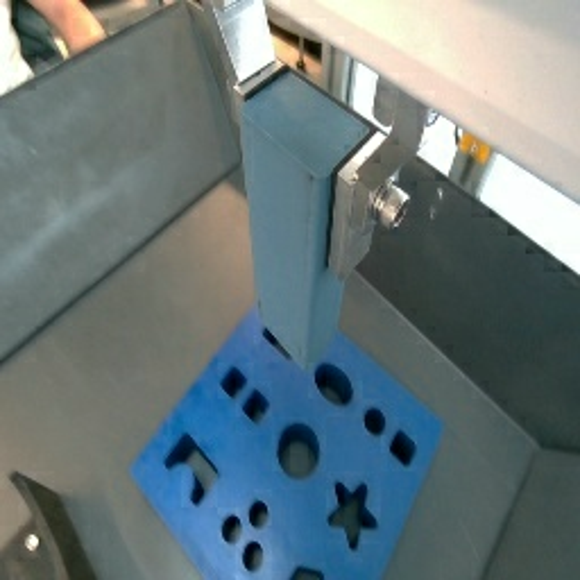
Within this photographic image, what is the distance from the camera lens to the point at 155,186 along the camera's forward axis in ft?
1.77

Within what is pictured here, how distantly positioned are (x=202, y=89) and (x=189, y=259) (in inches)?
8.59

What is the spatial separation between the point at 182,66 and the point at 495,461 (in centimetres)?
59.2

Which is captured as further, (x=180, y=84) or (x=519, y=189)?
(x=180, y=84)

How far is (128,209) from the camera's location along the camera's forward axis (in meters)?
0.52

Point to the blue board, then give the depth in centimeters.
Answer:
(404, 447), 36.6 centimeters

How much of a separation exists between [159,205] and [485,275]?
1.470 feet

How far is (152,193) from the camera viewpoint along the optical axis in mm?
537

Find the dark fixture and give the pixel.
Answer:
[32,533]

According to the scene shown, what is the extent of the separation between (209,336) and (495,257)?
33.9cm

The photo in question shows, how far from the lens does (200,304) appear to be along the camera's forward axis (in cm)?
48.4

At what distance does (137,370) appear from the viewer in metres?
0.44

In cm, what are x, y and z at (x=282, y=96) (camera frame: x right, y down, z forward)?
(0.0, -4.9, 11.9)

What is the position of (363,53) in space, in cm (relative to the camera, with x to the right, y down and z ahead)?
(1.9, -4.2, 8.3)

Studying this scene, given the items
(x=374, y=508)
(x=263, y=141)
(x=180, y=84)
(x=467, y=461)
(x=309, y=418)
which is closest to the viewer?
(x=263, y=141)

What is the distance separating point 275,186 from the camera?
0.402ft

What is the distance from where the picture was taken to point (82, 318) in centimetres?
47.7

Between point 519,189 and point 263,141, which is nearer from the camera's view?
point 263,141

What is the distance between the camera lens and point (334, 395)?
0.42 metres
